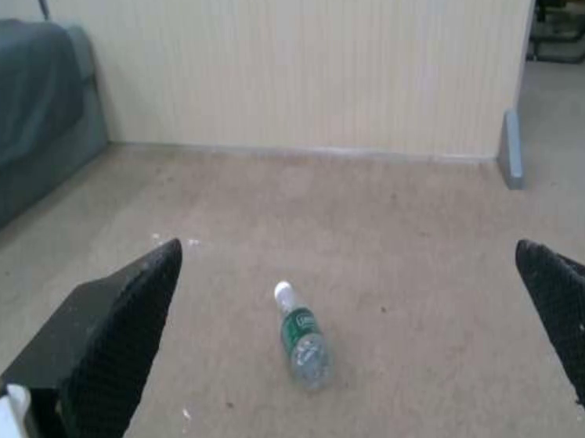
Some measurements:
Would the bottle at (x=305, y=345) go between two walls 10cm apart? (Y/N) Y
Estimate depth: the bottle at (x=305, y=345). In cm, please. It's 51.6cm away.
